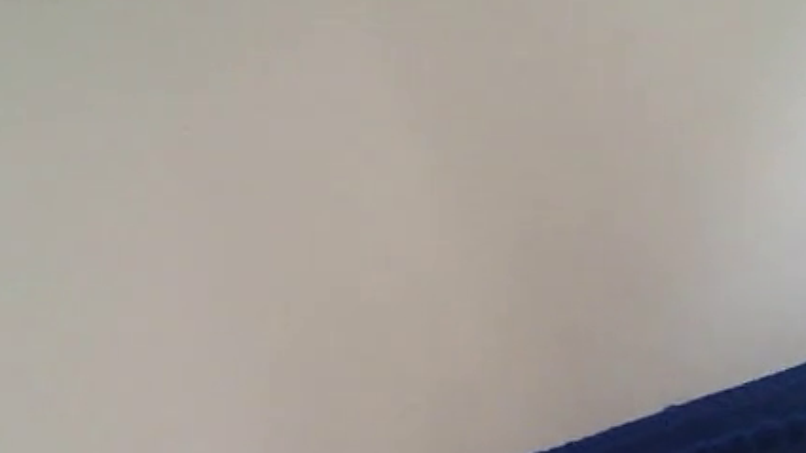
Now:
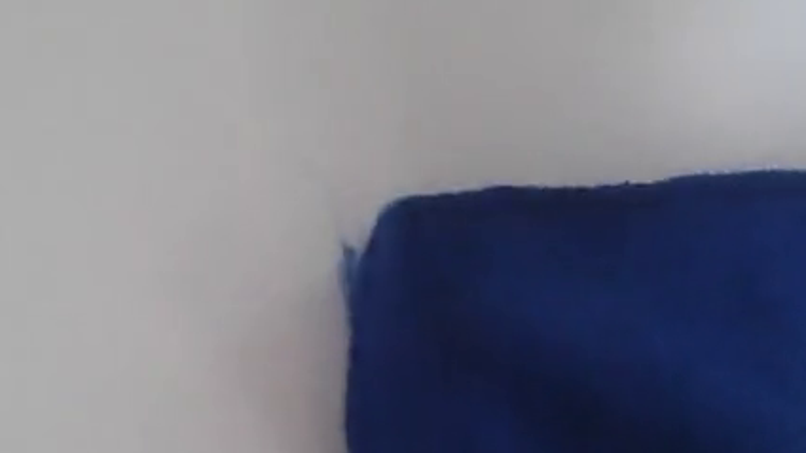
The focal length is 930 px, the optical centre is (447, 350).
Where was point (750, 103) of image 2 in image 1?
[625, 305]
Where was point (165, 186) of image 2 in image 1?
[200, 452]
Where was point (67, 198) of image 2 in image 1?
out of view
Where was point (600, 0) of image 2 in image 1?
[497, 261]
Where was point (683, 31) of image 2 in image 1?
[564, 267]
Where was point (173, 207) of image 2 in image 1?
out of view
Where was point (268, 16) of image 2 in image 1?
[261, 326]
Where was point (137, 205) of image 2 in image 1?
out of view
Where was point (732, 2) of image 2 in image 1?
[598, 239]
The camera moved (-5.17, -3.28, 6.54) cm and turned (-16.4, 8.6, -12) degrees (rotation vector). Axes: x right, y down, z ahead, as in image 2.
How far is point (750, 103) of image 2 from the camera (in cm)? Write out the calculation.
Same point in image 1: (625, 305)
Lens distortion: small
Corrected for the turn = (625, 305) rotated by (16.4, -8.6, 12) degrees = (523, 57)
Parallax in x = 523 - 750 = -227 px
Pixels from centre = 523 - 447 = 76 px
Depth = (focal length × move right - pixels from centre × move ahead) / parallax = (930 × (-5.17) - 76 × 6.54) / (-227) = (-4808.1 - 497.04) / (-227) = -5305.14 / (-227) = 23.4 cm
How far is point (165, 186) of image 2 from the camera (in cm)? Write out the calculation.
Same point in image 1: (200, 452)
Lens distortion: small
Corrected for the turn = (200, 452) rotated by (16.4, -8.6, 12) degrees = (49, 110)
Parallax in x = 49 - 165 = -116 px
Pixels from centre = 49 - 447 = -398 px
Depth = (focal length × move right - pixels from centre × move ahead) / parallax = (930 × (-5.17) - (-398) × 6.54) / (-116) = (-4808.1 - (-2602.92)) / (-116) = -2205.18 / (-116) = 19.0 cm
